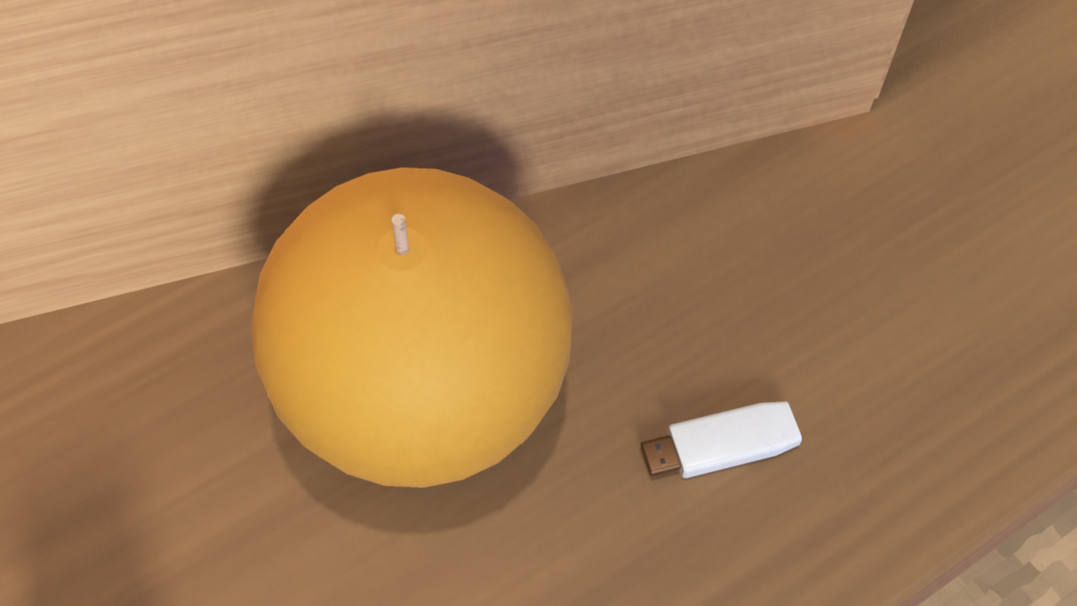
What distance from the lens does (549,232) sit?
1.079ft

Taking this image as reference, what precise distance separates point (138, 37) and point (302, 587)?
118mm

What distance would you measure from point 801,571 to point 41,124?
18.2 centimetres

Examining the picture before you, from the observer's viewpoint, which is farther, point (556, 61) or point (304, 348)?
point (556, 61)

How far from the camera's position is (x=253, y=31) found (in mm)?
258

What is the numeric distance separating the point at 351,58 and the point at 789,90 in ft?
0.379

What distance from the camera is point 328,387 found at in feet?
0.827

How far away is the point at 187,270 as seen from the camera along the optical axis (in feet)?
1.045

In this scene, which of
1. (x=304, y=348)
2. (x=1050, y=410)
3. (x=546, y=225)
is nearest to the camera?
(x=304, y=348)

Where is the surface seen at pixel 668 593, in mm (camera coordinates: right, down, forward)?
(28, 62, 284)

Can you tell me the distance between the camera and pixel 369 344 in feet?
0.815

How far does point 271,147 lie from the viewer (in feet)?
0.948

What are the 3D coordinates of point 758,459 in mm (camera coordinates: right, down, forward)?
(49, 35, 298)

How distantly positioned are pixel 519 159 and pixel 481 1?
0.190ft

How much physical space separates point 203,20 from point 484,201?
64mm

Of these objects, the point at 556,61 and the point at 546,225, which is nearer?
the point at 556,61

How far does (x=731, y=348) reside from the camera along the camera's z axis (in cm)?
31.3

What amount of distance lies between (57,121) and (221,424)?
7.8 cm

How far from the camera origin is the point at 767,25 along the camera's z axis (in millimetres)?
305

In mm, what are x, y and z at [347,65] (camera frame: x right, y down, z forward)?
(-39, -49, 274)

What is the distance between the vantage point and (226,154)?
0.286m

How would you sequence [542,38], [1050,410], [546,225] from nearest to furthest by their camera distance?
[542,38], [1050,410], [546,225]
